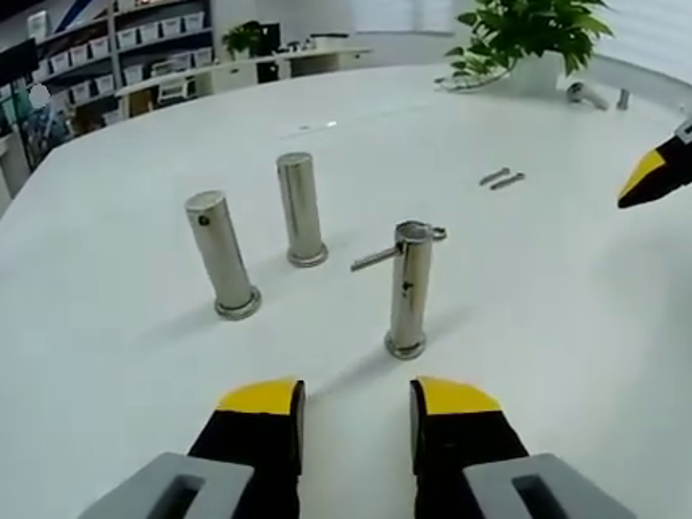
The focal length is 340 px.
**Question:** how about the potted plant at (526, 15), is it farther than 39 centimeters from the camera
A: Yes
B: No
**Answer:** A: Yes

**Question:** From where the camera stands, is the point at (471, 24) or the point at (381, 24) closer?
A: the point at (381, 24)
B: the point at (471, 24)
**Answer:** B: the point at (471, 24)

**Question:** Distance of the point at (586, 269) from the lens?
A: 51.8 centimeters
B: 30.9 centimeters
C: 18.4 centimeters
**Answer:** C: 18.4 centimeters

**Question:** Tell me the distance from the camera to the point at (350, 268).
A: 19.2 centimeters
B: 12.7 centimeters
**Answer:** A: 19.2 centimeters

